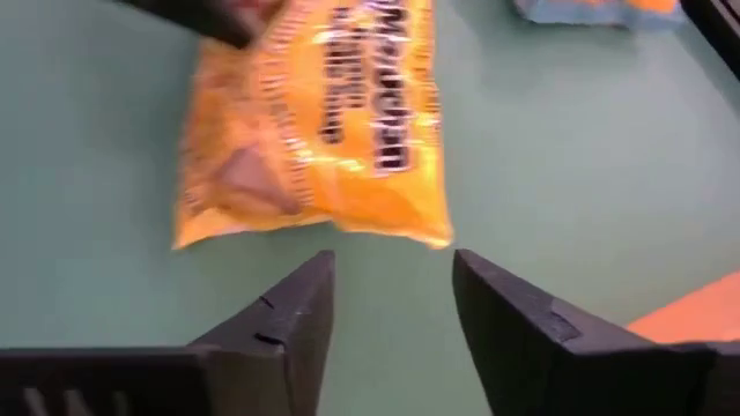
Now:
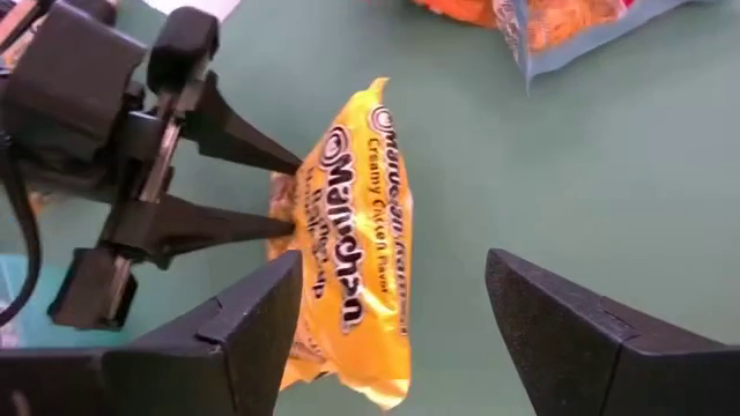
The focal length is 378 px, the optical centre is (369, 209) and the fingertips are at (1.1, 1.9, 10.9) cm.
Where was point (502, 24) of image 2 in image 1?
out of view
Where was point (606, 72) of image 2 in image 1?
[566, 47]
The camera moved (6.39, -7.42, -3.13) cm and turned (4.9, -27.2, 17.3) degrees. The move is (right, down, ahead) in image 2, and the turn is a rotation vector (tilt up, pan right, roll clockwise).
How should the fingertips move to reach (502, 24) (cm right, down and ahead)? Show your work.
In image 1: out of view, so can't triangulate
Estimated depth ≈ 21.3 cm
Right of the camera = (x - centre x) · depth / focal length = (502 - 369) · 21.3 / 378 = 7.5 cm
Down from the camera = (y - centre y) · depth / focal length = (24 - 209) · 21.3 / 378 = -10.4 cm
Offset = (right, down, depth) - fingertips = (7.5, -10.4, 21.3) - (1.1, 1.9, 10.9) = (6.4, -12.3, 10.4) cm
Between the fingers? no
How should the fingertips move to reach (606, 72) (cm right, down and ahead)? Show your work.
In image 1: (566, 47)
Lens distortion: small
With the camera's turn undone = (566, 47) rotated by (-4.9, 27.2, -17.3) degrees = (781, -81)
Shift in x = 781 - 606 = 175 px
Pixels from centre = 781 - 369 = 412 px
Depth = (focal length · move right - pixels from centre · move ahead) / shift = (378 · 6.39 - 412 · (-3.13)) / 175 = (2415.42 - (-1289.56)) / 175 = 3704.98 / 175 = 21.2 cm
Right of the camera ≈ 13.5 cm
Down from the camera ≈ -7.8 cm
Offset = (right, down, depth) - fingertips = (13.5, -7.8, 21.2) - (1.1, 1.9, 10.9) = (12.4, -9.7, 10.3) cm
Between the fingers? no
